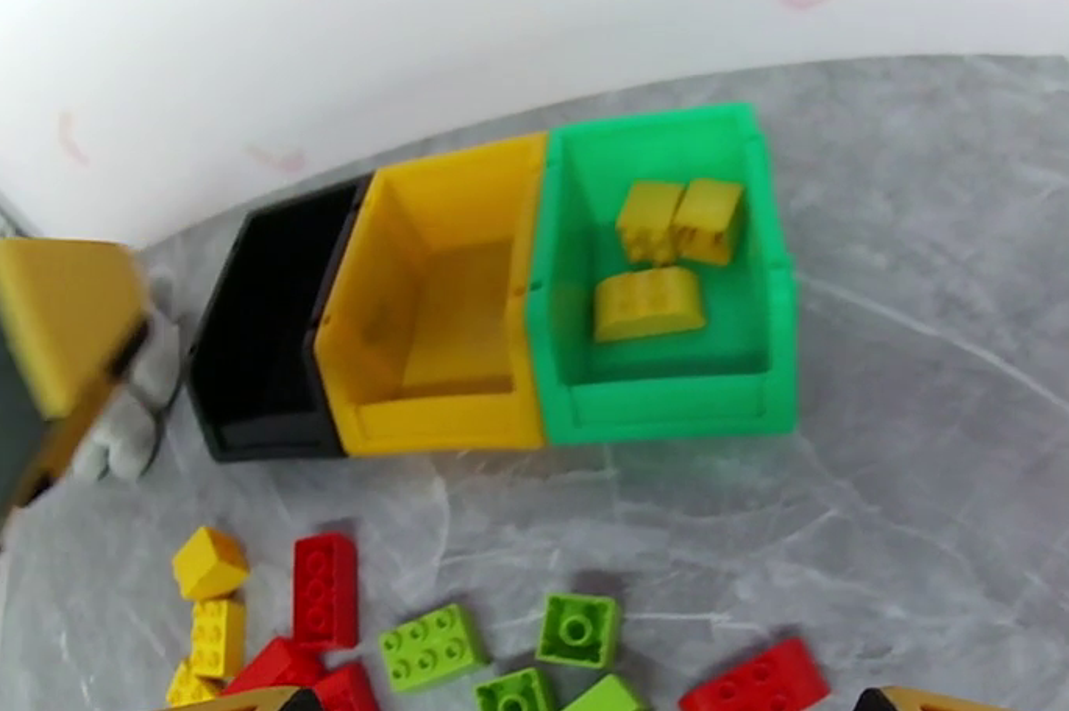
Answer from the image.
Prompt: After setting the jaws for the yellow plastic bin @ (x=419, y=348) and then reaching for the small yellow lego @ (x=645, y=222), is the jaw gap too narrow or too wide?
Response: Too wide.

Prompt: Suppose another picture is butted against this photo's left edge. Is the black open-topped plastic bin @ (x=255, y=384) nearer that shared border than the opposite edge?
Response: Yes.

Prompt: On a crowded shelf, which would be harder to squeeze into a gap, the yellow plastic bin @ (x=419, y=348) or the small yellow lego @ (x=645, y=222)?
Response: The yellow plastic bin.

